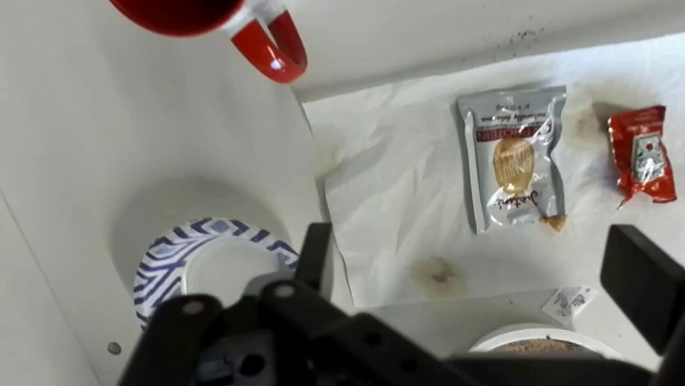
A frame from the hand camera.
[INFO] camera-to-silver sachet located at (515, 156) distance: 34.7 cm.
[INFO] the white paper located at (396, 212) distance from lens: 37.8 cm.
[INFO] depth reading for the red sachet located at (644, 154): 32.4 cm.
[INFO] the surface at (537, 317) camera range: 39.1 cm.
